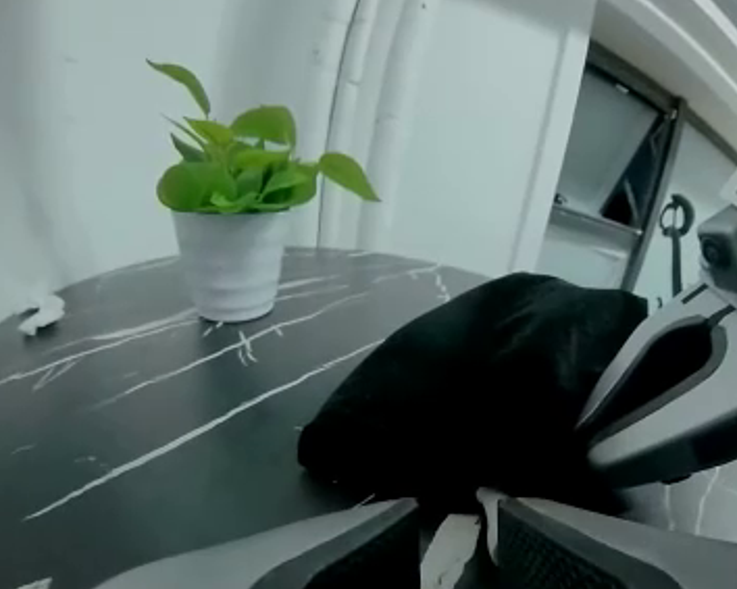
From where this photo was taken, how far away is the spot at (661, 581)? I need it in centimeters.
approximately 2.6 cm

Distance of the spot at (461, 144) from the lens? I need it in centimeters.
approximately 94.8 cm

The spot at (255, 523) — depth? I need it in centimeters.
approximately 11.5 cm

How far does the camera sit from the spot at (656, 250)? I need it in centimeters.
approximately 138.1 cm

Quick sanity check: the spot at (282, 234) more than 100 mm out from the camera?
yes

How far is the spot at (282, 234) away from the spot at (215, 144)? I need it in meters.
approximately 0.095 m

